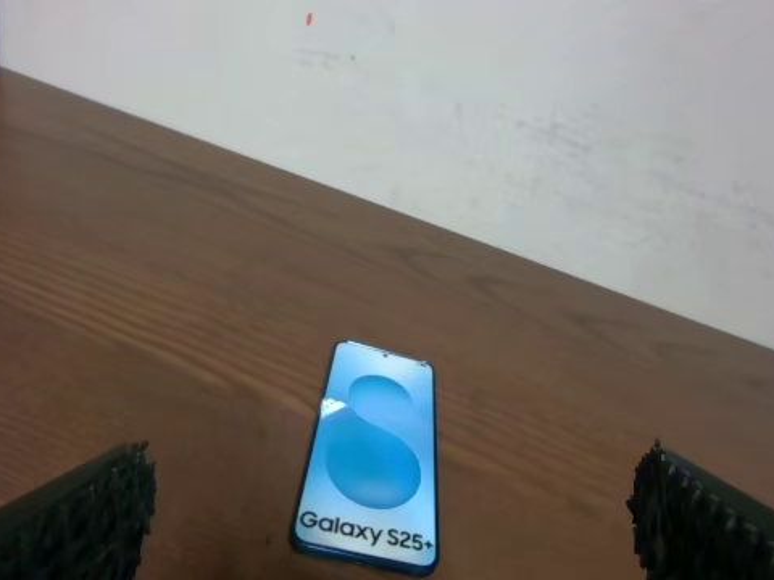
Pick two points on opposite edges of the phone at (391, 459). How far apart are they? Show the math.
Physical size ≈ 7.2 cm
Edges: (312, 443), (435, 468)
Size in pixels = √((435 - 312)² + (468 - 443)²) = 126 px
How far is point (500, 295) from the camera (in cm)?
52.8
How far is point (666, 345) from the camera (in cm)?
55.2
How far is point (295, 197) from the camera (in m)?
0.56
